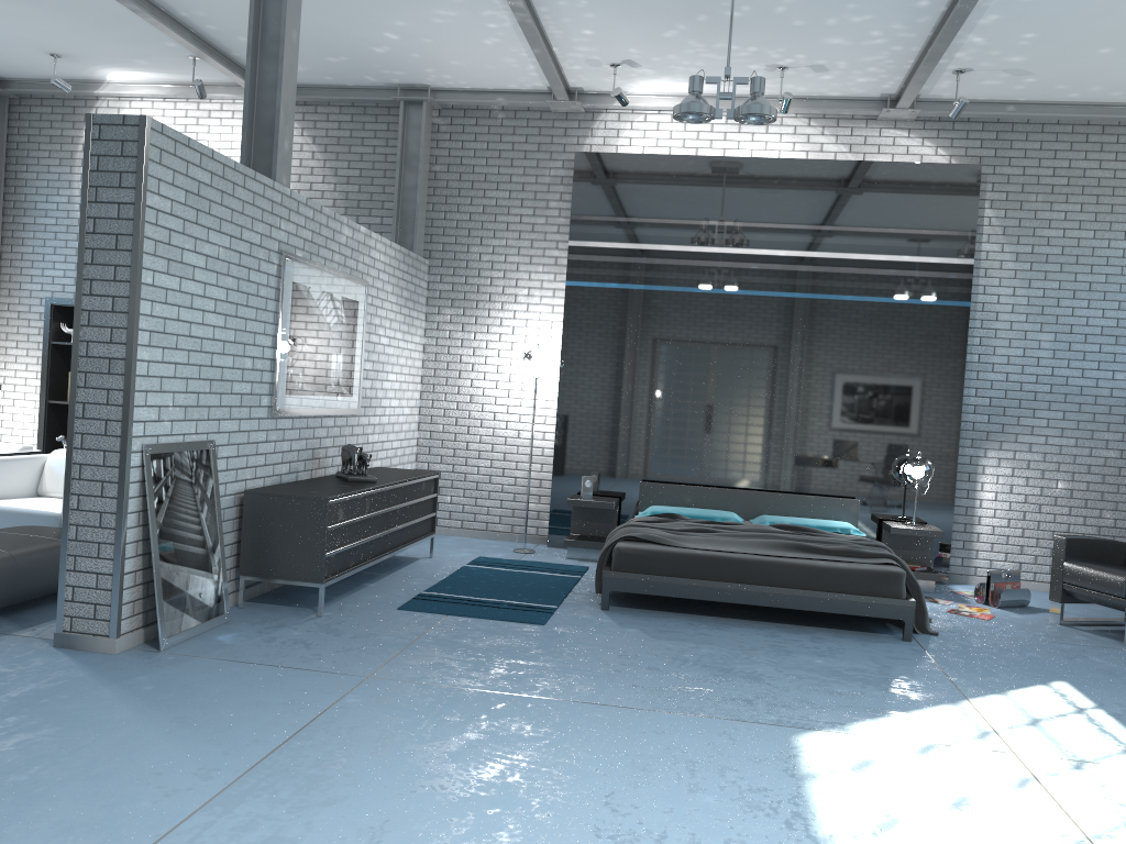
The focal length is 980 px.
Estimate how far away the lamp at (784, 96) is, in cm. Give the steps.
Endpoints: (783, 65), (785, 114)
Actual size ≈ 38.0 cm
Size in the image = √((785 − 783)² + (114 − 65)²) = 49 px
Distance from the camera = focal length × actual size / size in the image = 980 × 38.0 / 49 = 760.0 cm
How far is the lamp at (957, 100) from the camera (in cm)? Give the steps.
Endpoints: (960, 68), (956, 119)
Actual size ≈ 38.7 cm
Size in the image = √((960 − 956)² + (119 − 68)²) = 51 px
Distance from the camera = focal length × actual size / size in the image = 980 × 38.7 / 51 = 743.6 cm
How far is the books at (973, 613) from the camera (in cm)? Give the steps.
Endpoints: (948, 609), (994, 617)
Actual size ≈ 33.0 cm
Size in the image = √((994 − 948)² + (617 − 609)²) = 47 px
Distance from the camera = focal length × actual size / size in the image = 980 × 33.0 / 47 = 688.1 cm
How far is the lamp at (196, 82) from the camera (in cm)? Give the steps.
Endpoints: (190, 56), (201, 99)
Actual size ≈ 38.5 cm
Size in the image = √((201 − 190)² + (99 − 56)²) = 44 px
Distance from the camera = focal length × actual size / size in the image = 980 × 38.5 / 44 = 857.5 cm
